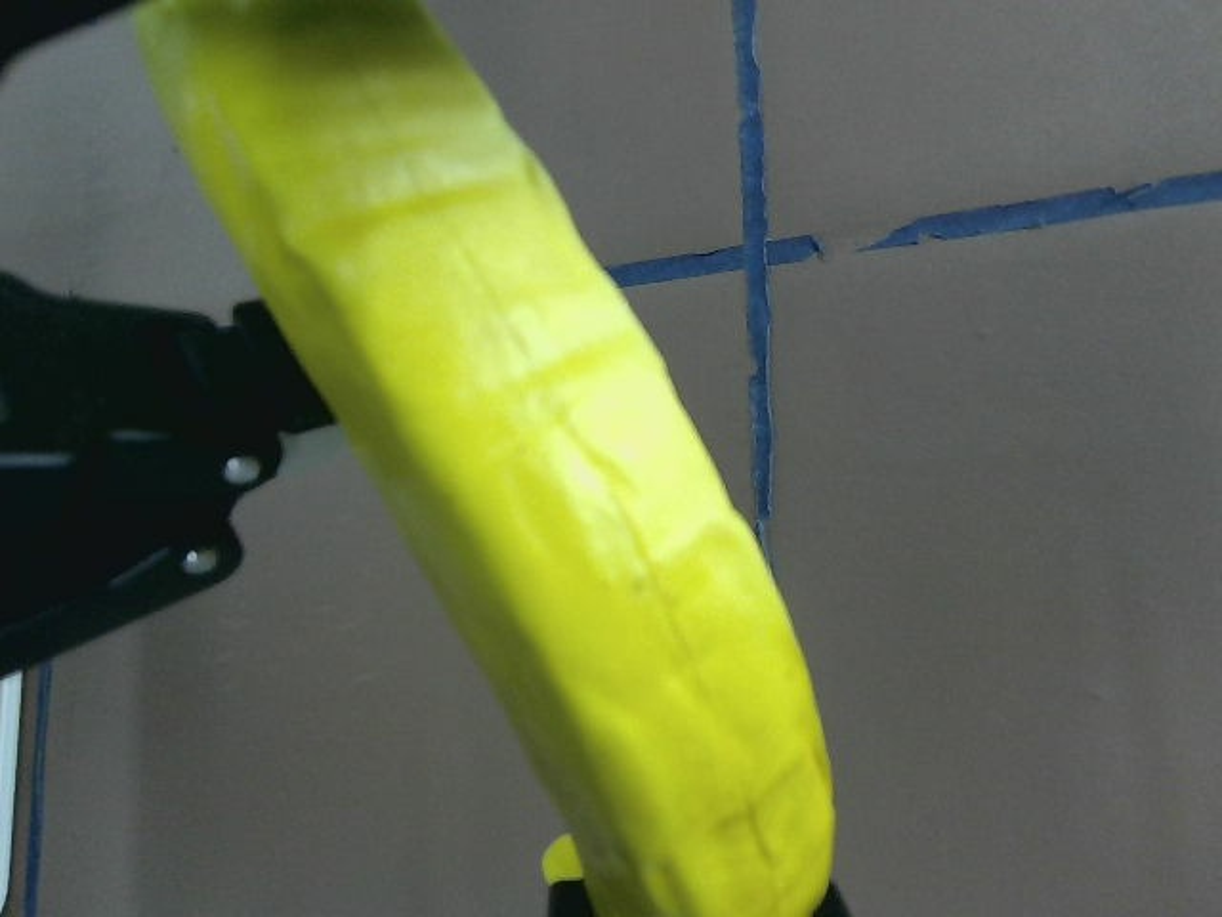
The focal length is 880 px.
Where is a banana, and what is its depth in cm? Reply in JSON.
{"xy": [489, 373], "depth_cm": 11.0}
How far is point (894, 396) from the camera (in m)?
0.32
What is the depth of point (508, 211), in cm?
11.9
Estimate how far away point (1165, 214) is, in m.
0.29
